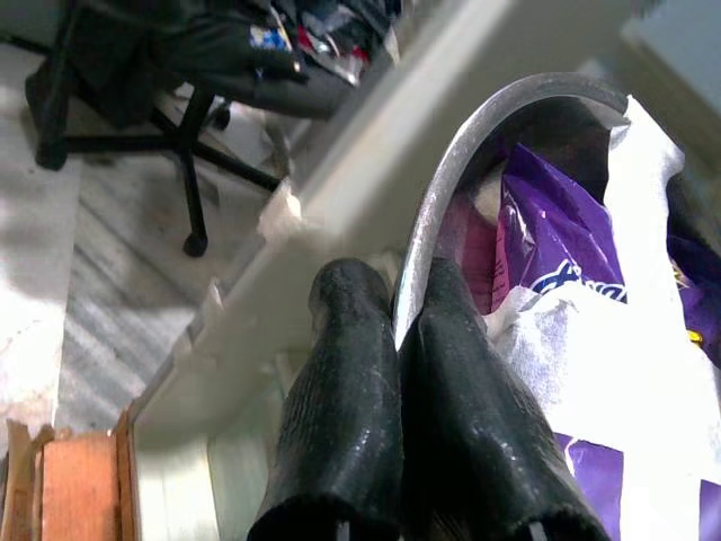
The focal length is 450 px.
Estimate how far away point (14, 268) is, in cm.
81.8
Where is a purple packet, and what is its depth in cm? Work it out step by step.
Position in the image: (554, 239)
Edge pixels: (498, 227), (610, 220)
Apparent span = sqrt((610 - 498)^2 + (227 - 220)^2) = 112 px
Physical span: about 3.0 cm
Distance from the camera = focal length * physical span / apparent span = 450 * 3.0 / 112 = 12.1 cm
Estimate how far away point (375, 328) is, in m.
0.067
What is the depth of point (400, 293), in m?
0.080
